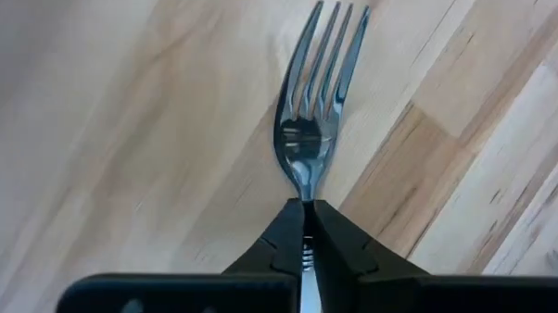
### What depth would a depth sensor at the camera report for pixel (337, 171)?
Around 97 mm.

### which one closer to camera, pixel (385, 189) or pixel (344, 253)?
Pixel (344, 253).

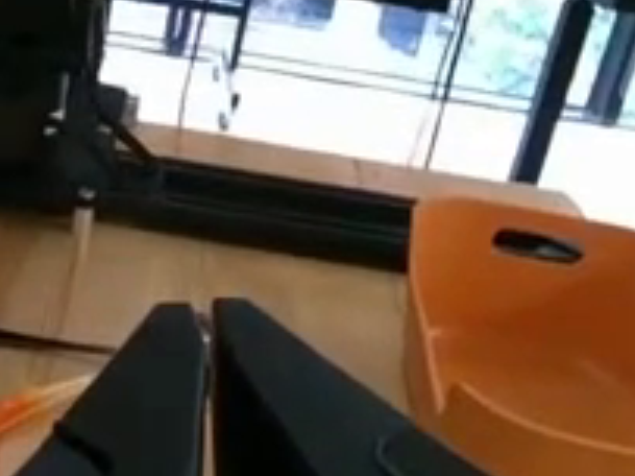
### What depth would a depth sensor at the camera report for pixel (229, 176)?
Around 669 mm.

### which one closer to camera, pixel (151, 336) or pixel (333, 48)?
Pixel (151, 336).

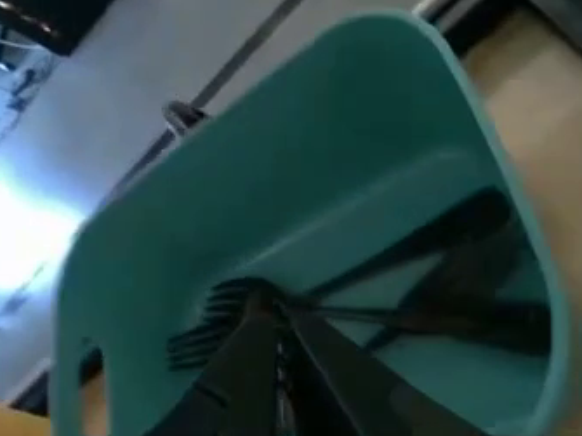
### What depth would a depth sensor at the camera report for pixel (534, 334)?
Around 194 mm.

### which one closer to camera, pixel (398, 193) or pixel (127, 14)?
Pixel (398, 193).

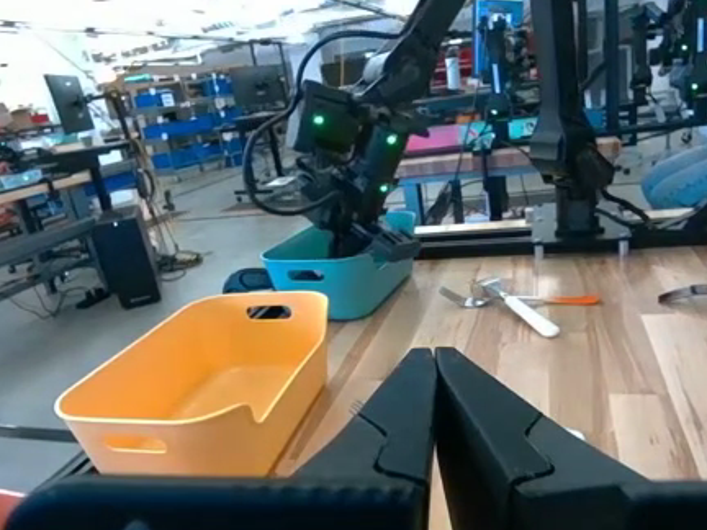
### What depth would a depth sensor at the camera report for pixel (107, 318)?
Around 3454 mm.

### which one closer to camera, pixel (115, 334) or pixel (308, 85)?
Pixel (308, 85).

